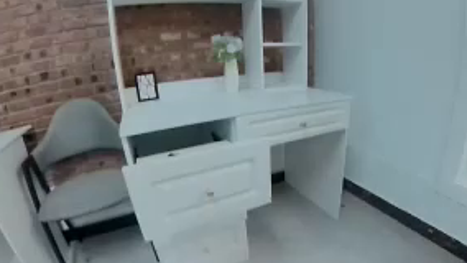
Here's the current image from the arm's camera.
the drawer at (206,184) maximum length: 36 centimeters
the drawer at (206,184) distance to camera: 62 centimeters
